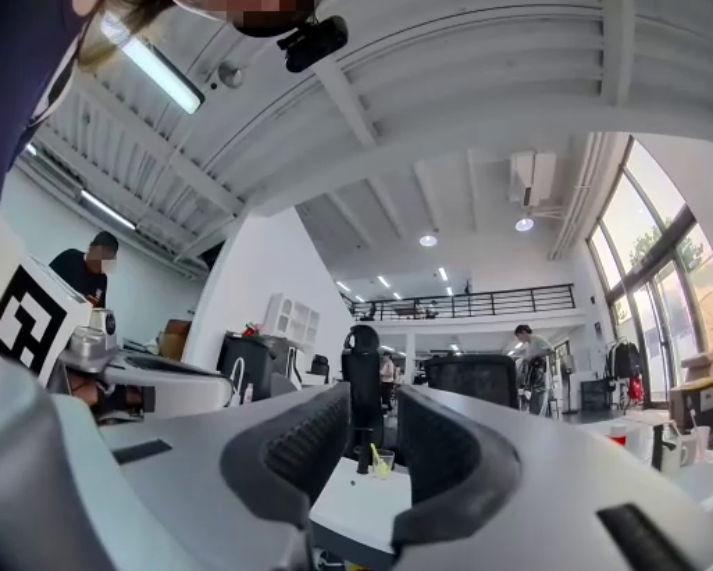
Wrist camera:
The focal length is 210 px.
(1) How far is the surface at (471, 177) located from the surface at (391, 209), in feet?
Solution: 7.9 feet
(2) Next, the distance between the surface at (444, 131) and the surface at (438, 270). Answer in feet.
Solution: 18.3 feet
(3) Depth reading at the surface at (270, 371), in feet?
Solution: 5.3 feet
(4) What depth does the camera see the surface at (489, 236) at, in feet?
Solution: 18.7 feet
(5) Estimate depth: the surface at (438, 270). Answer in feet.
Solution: 20.6 feet
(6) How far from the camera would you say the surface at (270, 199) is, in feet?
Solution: 6.4 feet
